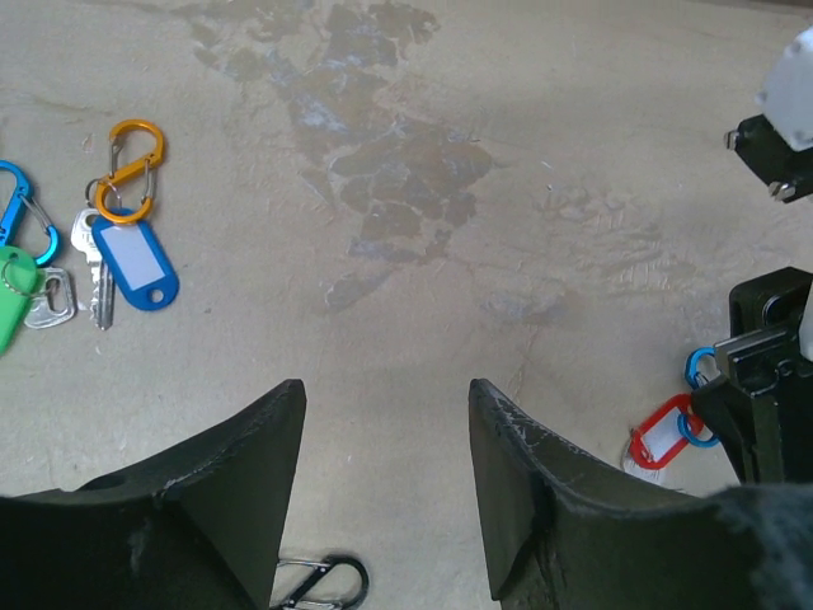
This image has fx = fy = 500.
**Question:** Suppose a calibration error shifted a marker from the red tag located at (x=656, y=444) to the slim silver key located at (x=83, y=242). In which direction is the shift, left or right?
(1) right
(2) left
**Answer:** (2) left

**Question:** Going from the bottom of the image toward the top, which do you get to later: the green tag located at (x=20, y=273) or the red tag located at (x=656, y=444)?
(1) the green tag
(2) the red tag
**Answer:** (1) the green tag

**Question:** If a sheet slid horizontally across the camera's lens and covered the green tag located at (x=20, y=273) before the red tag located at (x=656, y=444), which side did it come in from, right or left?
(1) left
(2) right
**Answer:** (1) left

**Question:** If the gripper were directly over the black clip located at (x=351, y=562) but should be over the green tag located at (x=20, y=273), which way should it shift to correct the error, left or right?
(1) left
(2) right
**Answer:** (1) left

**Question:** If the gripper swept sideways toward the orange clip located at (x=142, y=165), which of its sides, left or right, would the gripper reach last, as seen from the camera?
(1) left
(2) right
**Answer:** (1) left

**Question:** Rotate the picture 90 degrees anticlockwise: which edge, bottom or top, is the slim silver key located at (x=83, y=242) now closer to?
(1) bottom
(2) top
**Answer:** (1) bottom

